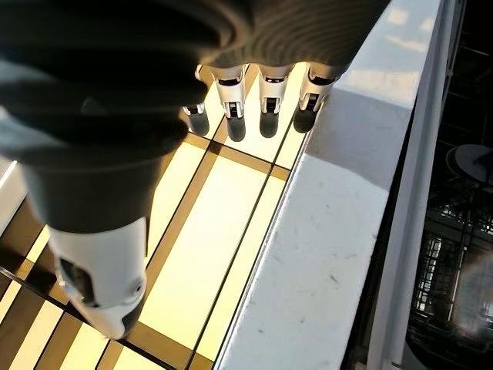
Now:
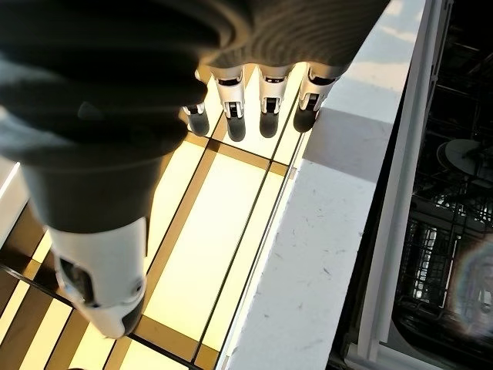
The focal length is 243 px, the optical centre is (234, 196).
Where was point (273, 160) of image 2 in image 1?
[274, 164]
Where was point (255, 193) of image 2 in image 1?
[255, 198]
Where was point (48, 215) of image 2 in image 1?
on the gripper
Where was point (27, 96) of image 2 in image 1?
on the gripper
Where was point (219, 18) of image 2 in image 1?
on the gripper
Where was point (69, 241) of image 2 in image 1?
on the gripper
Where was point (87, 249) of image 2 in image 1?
on the gripper
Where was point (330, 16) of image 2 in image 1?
on the gripper
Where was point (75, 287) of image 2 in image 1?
on the gripper
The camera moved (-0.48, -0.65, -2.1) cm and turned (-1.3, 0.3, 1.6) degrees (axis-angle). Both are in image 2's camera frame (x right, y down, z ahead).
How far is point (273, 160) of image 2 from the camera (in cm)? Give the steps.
Same point in image 1: (274, 164)
Lens distortion: small
With the camera's turn undone = (274, 164) rotated by (1.3, -0.3, -1.6) degrees = (272, 157)
Disparity in y = 157 - 160 = -3 px, too small to triangulate
Depth: about 87.6 cm
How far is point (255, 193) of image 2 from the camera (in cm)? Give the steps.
Same point in image 1: (255, 198)
Lens distortion: small
With the camera's turn undone = (255, 198) rotated by (1.3, -0.3, -1.6) degrees = (254, 192)
Disparity in x = 254 - 255 = -1 px, too small to triangulate
Depth: about 86.1 cm
